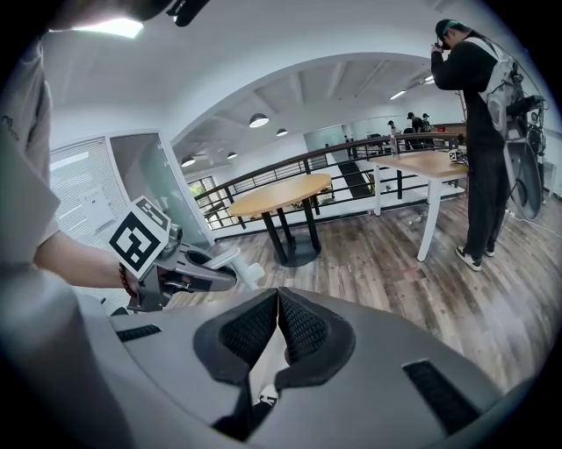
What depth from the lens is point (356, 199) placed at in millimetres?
1803

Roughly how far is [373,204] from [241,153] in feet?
22.152

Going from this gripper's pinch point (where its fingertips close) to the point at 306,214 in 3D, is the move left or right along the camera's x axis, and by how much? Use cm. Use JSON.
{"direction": "right", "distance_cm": 25.7}

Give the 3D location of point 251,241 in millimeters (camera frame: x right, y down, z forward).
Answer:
(-453, 323, 2049)

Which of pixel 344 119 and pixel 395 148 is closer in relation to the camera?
pixel 395 148

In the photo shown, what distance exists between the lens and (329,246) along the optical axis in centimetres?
139.2

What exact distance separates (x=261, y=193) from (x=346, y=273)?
109.7 cm

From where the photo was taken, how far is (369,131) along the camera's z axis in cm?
552.0

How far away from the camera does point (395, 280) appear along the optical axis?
77.7 cm

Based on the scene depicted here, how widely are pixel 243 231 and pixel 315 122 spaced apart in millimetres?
6409

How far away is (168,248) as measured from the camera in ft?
0.518

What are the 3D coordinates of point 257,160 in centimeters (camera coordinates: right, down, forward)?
(-120.4, -326.0, 665.3)

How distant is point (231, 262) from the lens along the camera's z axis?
0.216 m

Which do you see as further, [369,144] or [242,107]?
[242,107]

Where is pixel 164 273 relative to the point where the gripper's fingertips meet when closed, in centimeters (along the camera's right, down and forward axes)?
(-15.3, 1.9, 3.6)

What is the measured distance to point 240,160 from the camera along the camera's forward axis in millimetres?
6797

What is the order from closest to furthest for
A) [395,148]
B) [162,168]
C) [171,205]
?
[395,148]
[162,168]
[171,205]

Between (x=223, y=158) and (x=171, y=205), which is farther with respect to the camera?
(x=223, y=158)

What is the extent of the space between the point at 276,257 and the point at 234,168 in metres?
6.953

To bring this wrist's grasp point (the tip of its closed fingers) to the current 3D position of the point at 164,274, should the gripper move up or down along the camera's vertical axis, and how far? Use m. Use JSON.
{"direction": "down", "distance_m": 0.023}

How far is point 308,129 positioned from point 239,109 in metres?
3.467

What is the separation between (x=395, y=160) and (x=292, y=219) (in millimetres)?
1559

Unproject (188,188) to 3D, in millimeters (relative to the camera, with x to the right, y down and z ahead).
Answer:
(-1625, -569, 2040)

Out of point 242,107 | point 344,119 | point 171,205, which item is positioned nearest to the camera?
point 171,205

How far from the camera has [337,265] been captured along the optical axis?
1137 mm

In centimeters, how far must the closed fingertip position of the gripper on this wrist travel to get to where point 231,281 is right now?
12.7

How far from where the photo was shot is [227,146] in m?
5.911
